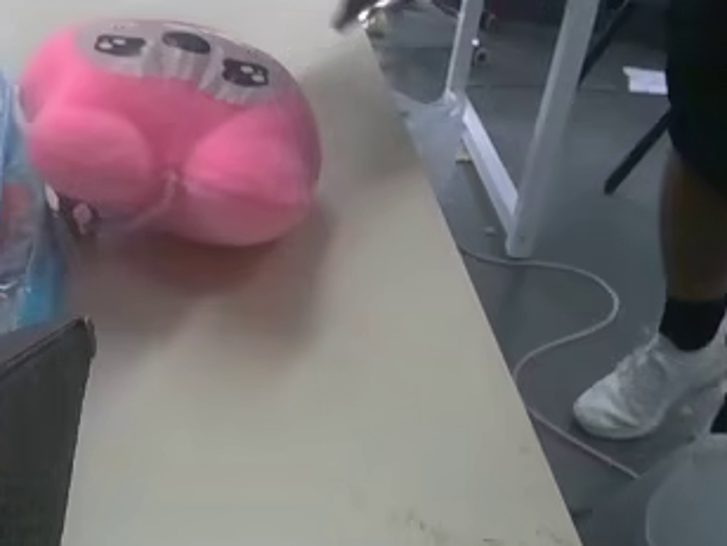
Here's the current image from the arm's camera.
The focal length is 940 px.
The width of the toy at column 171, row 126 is 86 millimetres.
